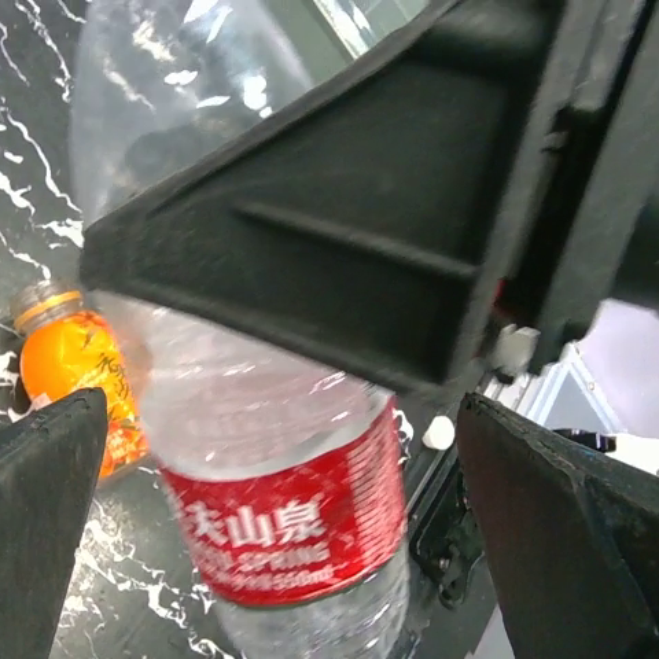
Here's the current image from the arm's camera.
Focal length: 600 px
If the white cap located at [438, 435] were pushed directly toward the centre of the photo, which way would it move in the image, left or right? Left
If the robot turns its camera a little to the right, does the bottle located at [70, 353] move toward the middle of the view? No
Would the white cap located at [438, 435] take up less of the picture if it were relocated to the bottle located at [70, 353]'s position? No
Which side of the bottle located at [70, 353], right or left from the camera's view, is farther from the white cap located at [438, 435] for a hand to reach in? Left
